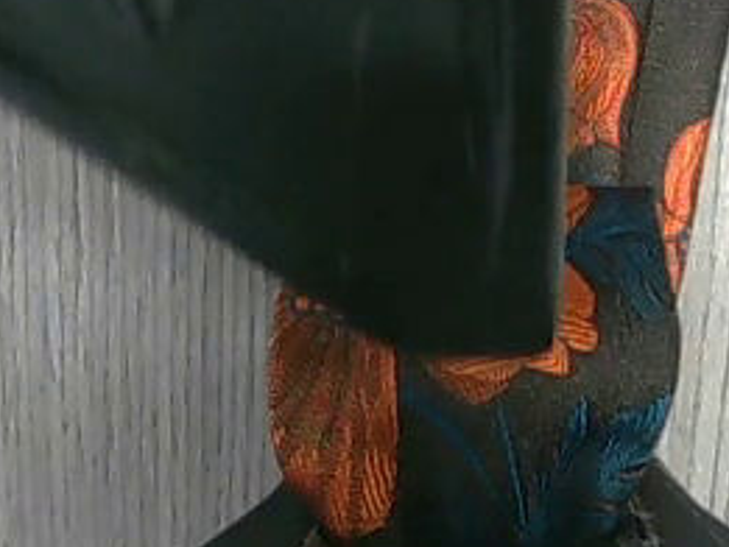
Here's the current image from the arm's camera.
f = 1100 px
Input: Is point 677,182 farther from the camera than point 40,386, or is it the other way around?
Output: point 40,386
Input: Give me the range from the camera to point 680,397.
Output: about 14.9cm
Input: How far does point 445,514 lie from the point of view of this shot?
Output: about 10.9cm
Input: i need the depth for point 453,520
Output: about 11.0cm
